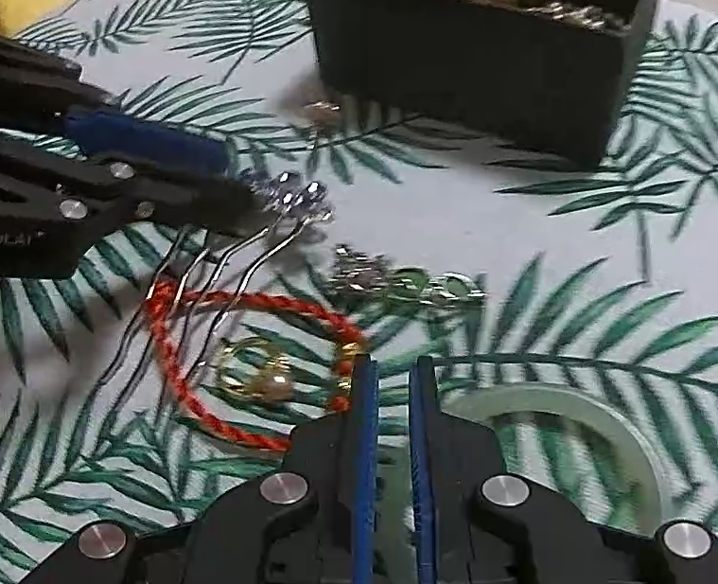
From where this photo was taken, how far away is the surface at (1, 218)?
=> Roughly 10.9 centimeters from the viewpoint.
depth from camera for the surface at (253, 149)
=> Estimated at 22.7 centimeters.
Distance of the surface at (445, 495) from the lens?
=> The camera is 8.4 centimeters from the surface at (445, 495).
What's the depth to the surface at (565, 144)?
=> About 20.0 centimeters from the camera.
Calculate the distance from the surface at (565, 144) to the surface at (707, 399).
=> roughly 10.6 centimeters
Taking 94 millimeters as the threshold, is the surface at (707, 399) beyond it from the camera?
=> Yes.
